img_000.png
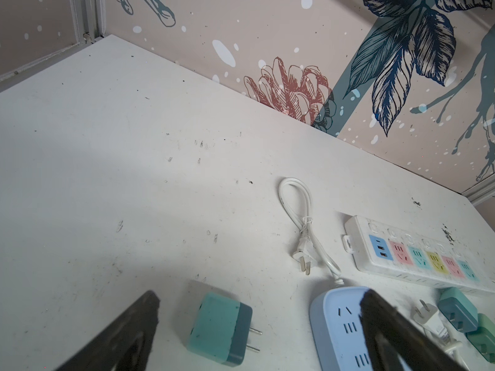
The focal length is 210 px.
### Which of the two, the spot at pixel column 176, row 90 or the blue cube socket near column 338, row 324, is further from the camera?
It's the spot at pixel column 176, row 90.

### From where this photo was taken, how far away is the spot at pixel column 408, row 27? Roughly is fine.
It's roughly 42 cm from the lens.

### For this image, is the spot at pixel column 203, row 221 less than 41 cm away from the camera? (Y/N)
Y.

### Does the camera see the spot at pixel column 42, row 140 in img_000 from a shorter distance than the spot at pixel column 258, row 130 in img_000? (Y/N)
Y.

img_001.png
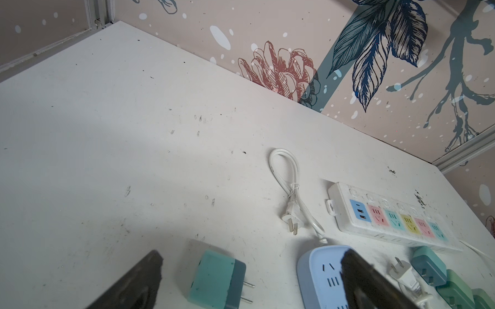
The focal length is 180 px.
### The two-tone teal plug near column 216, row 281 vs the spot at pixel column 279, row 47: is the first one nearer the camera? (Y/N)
Y.

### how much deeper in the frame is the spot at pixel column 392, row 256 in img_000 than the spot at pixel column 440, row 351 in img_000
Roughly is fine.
24 cm farther.

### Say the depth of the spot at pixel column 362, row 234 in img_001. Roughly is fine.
31 cm.

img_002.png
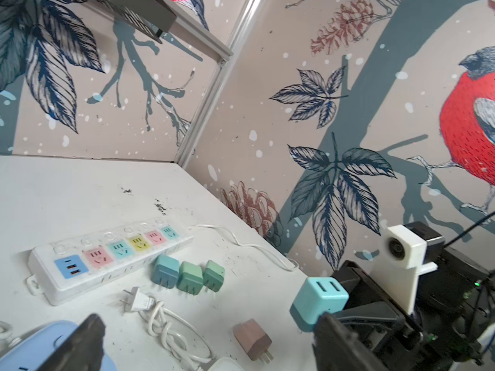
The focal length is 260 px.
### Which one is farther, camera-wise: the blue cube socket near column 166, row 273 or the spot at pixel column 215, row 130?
The spot at pixel column 215, row 130 is further.

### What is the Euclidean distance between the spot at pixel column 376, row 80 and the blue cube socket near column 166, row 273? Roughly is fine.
Around 67 cm.

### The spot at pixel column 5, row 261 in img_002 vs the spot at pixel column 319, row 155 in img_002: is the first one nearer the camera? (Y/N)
Y.

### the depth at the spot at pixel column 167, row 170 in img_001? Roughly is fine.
The spot at pixel column 167, row 170 in img_001 sits about 25 cm away.

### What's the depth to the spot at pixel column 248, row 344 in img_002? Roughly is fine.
Close to 43 cm.

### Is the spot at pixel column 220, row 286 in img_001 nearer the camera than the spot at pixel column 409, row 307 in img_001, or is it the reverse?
The spot at pixel column 409, row 307 in img_001, it seems.

